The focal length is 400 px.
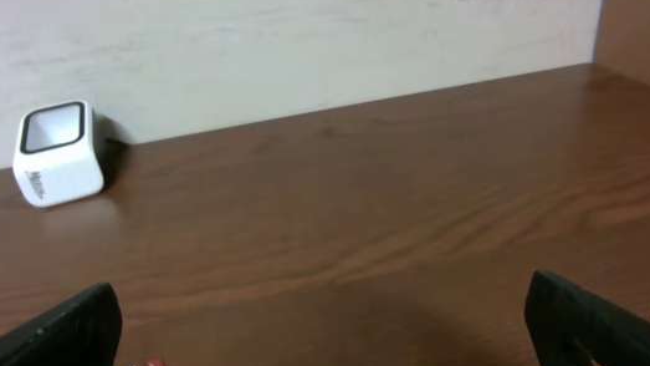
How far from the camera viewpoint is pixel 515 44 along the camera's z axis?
588mm

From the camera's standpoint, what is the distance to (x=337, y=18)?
528 millimetres

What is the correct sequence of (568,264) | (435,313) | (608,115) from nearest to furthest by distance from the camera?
(435,313) < (568,264) < (608,115)

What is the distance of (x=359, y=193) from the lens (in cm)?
41.9

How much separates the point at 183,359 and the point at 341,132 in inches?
13.30

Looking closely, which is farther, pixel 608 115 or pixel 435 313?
pixel 608 115

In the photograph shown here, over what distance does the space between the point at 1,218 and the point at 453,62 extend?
61.8cm

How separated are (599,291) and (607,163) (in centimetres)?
18.0

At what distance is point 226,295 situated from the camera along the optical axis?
0.325 metres

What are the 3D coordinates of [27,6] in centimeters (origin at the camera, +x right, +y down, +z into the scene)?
(-35.9, -21.2, 46.4)

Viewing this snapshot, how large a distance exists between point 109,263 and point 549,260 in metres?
0.379

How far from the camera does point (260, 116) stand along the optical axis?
585 millimetres

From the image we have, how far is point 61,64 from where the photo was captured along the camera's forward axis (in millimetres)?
503

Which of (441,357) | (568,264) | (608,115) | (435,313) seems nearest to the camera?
(441,357)

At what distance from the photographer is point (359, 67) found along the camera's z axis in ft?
1.868

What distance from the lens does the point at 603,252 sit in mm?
319

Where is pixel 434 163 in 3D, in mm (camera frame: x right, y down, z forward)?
(120, -22, 448)

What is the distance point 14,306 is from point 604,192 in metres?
0.534

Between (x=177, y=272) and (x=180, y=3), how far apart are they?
0.335 meters

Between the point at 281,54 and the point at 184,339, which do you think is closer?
the point at 184,339

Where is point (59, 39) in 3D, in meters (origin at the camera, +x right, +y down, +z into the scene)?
(-0.335, -0.181, 0.488)

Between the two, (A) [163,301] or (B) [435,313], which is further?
(A) [163,301]

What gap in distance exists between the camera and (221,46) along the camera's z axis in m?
0.523
